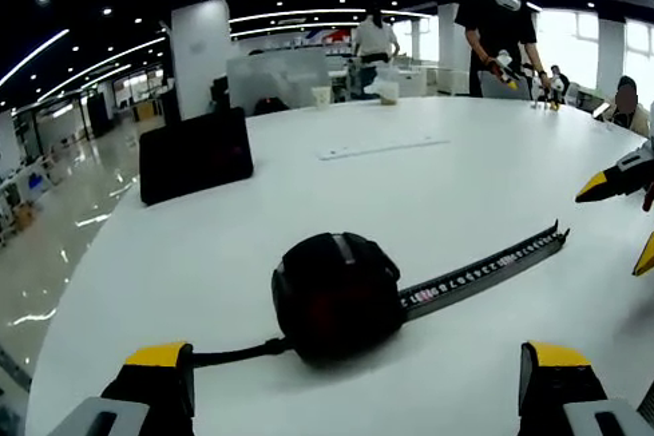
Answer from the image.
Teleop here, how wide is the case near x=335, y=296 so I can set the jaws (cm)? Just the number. 8.1
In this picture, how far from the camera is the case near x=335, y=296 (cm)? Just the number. 16.0
